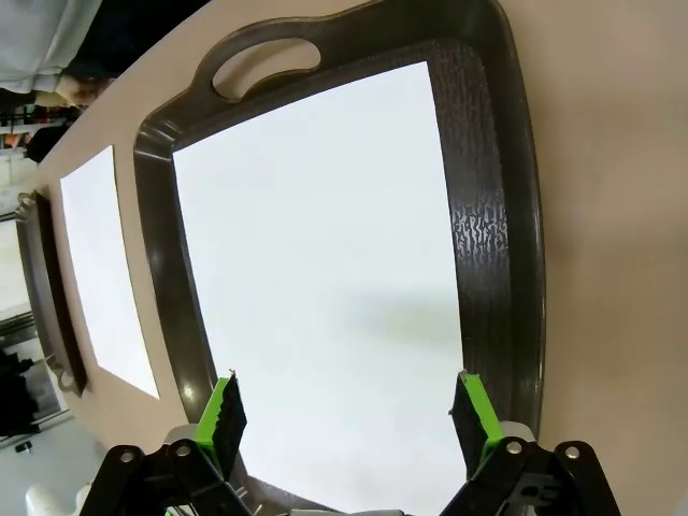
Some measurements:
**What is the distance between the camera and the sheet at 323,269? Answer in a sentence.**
The depth of the sheet at 323,269 is 22.5 centimeters.

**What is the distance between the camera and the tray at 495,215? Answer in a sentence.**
The depth of the tray at 495,215 is 16.5 centimeters.

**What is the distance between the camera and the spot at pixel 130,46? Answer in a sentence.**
The depth of the spot at pixel 130,46 is 43.8 centimeters.

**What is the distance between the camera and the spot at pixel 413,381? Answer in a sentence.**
The depth of the spot at pixel 413,381 is 20.6 centimeters.

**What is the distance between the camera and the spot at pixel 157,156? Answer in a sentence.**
The depth of the spot at pixel 157,156 is 28.2 centimeters.

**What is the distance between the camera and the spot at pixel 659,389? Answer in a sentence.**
The depth of the spot at pixel 659,389 is 13.9 centimeters.

